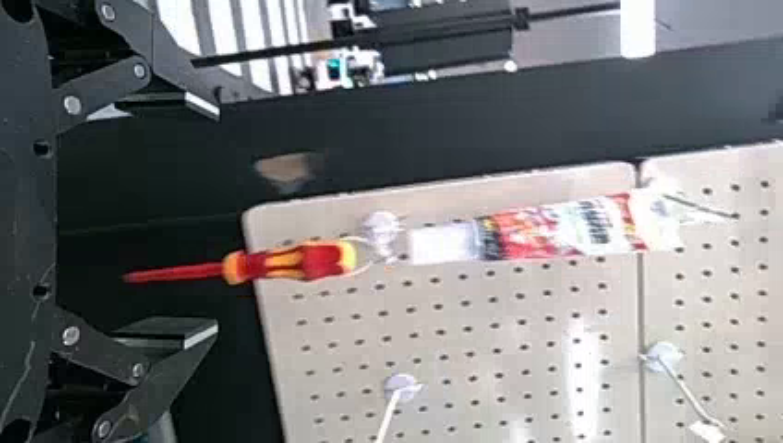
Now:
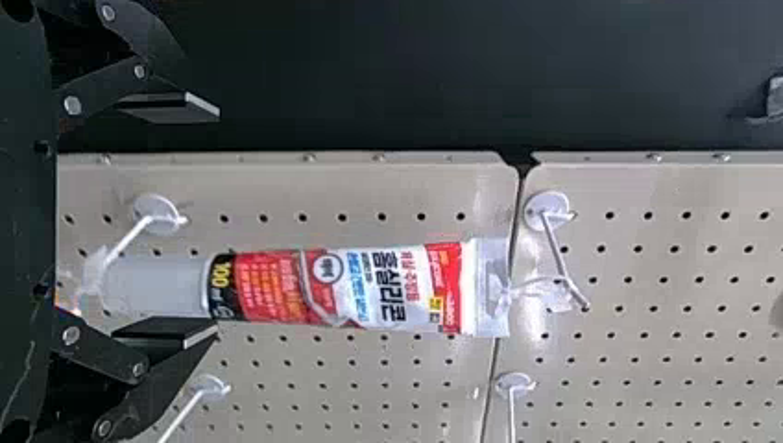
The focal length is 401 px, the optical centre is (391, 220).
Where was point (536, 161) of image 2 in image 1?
[644, 159]
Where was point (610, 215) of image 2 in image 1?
[708, 191]
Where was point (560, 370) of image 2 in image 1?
[699, 336]
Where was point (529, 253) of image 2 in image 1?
hidden
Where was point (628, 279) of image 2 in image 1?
[735, 242]
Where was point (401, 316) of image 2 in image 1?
[605, 240]
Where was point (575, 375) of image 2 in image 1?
[714, 340]
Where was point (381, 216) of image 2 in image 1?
hidden
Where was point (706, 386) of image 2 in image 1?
out of view
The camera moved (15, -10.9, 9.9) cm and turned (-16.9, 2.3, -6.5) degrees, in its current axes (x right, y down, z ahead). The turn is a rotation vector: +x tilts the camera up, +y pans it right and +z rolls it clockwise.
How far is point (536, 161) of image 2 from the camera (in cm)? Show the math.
Same point in image 1: (644, 159)
Lens distortion: small
Without the rotation = (644, 159) rotated by (16.9, -2.3, 6.5) degrees = (654, 63)
Parallax in x = 654 - 536 = 118 px
Pixels from centre = 654 - 391 = 263 px
Depth = (focal length * move right - pixels from centre * move ahead) / parallax = (401 * 15 - 263 * 9.9) / 118 = (6015 - 2603.7) / 118 = 3411.3 / 118 = 28.9 cm
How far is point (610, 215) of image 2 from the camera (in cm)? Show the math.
Same point in image 1: (708, 191)
Lens distortion: small
Without the rotation = (708, 191) rotated by (16.9, -2.3, 6.5) degrees = (706, 106)
Parallax in y = 106 - 215 = -109 px
Pixels from centre = 106 - 220 = -114 px
Depth = (focal length * move down - pixels from centre * move ahead) / parallax = (401 * (-10.9) - (-114) * 9.9) / (-109) = (-4370.9 - (-1128.6)) / (-109) = -3242.3 / (-109) = 29.7 cm
